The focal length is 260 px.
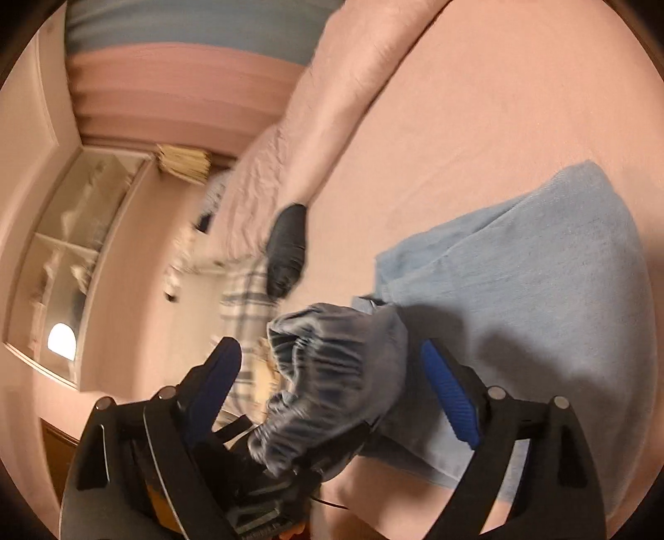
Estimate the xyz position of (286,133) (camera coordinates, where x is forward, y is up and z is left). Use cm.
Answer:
(103.0, 62.5, 20.5)

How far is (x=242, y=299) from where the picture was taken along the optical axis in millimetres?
874

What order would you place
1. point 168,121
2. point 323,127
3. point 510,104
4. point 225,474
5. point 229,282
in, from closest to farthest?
point 225,474 → point 510,104 → point 323,127 → point 229,282 → point 168,121

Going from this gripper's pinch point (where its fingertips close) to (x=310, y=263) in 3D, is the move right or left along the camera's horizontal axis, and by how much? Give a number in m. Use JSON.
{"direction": "left", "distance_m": 0.051}

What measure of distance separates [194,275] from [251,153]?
0.758 metres

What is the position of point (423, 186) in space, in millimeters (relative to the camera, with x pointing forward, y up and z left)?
(258, 94, -101)

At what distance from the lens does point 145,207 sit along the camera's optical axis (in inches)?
57.49

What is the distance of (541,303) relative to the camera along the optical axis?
11.3 centimetres

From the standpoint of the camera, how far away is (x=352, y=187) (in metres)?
0.454

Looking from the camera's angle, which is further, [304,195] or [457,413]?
[304,195]

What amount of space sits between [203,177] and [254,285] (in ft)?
3.921

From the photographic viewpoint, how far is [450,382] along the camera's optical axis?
84 millimetres

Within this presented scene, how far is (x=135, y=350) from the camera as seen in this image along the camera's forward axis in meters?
1.224

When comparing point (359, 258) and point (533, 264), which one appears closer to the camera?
point (533, 264)

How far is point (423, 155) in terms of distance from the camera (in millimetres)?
264

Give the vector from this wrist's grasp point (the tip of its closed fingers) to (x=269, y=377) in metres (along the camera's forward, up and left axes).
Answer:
(0.446, -0.222, 0.154)

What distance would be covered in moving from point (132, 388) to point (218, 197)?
1.368m

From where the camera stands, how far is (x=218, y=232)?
1082mm

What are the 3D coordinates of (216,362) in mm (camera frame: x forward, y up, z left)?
(88, -35, 45)

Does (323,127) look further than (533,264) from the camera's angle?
Yes

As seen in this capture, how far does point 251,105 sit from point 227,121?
0.202 m

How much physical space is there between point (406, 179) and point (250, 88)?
1328mm

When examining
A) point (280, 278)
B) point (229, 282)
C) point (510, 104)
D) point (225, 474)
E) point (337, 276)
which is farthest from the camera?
point (229, 282)

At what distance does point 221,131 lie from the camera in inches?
53.43

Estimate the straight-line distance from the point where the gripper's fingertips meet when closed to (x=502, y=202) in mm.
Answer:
151

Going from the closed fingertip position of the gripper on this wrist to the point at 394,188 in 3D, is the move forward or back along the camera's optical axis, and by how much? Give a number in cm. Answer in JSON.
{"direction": "forward", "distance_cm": 18.7}

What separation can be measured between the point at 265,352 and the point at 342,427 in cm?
55.5
